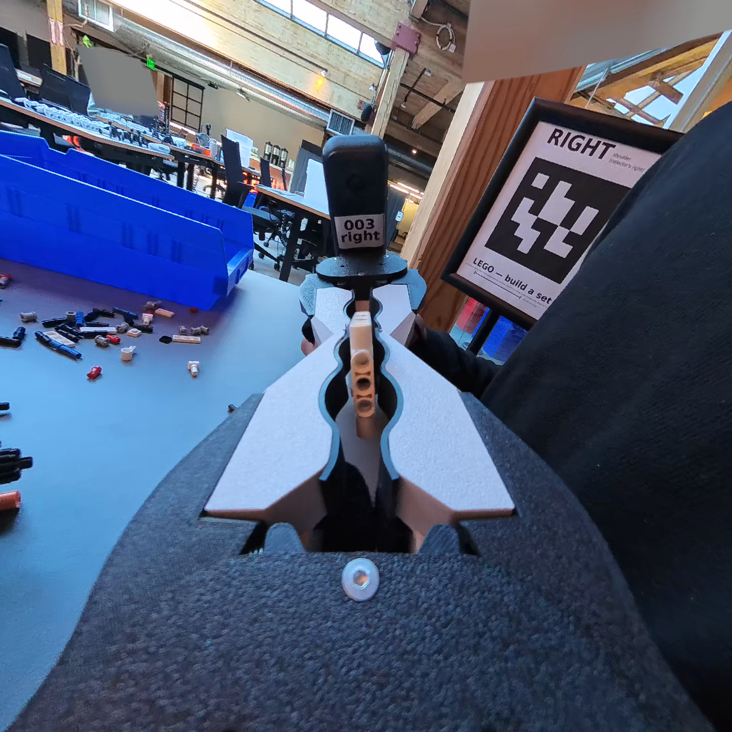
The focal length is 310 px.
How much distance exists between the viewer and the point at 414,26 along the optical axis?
377.2 centimetres

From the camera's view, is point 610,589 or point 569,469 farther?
point 569,469

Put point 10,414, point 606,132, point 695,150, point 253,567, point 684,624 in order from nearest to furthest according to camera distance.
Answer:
point 253,567
point 684,624
point 10,414
point 695,150
point 606,132

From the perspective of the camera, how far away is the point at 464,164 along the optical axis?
0.650 metres

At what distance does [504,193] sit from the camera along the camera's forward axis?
1.775 feet

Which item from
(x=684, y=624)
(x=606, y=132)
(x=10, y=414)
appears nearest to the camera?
(x=684, y=624)

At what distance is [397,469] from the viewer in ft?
0.237

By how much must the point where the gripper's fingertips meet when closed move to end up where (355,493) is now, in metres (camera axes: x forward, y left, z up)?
(0.065, 0.007, -0.105)

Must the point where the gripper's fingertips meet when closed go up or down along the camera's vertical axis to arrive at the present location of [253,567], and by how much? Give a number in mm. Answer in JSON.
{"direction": "down", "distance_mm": 48}

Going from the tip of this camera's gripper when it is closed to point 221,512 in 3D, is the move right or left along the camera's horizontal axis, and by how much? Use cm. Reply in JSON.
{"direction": "left", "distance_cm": 3.0}

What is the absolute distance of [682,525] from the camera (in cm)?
14.5

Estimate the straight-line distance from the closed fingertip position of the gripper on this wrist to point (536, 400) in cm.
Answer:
17.8

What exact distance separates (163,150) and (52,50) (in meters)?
4.224

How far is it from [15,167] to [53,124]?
297.3cm

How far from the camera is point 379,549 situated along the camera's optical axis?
18.8cm

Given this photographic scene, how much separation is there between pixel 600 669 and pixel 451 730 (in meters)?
0.022

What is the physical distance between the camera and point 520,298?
0.555 metres

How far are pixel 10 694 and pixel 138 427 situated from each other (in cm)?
13.0

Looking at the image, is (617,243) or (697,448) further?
(617,243)

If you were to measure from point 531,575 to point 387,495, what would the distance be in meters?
0.034

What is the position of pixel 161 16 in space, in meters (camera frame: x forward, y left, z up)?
(4.909, 3.275, 5.591)

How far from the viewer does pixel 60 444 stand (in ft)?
0.586

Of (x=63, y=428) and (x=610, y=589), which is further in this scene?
(x=63, y=428)

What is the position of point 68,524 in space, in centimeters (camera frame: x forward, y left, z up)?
(14.8, 14.3, -7.6)

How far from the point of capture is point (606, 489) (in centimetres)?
18.1

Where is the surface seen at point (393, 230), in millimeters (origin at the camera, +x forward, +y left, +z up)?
(4276, -385, 1893)

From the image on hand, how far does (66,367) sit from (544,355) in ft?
1.228
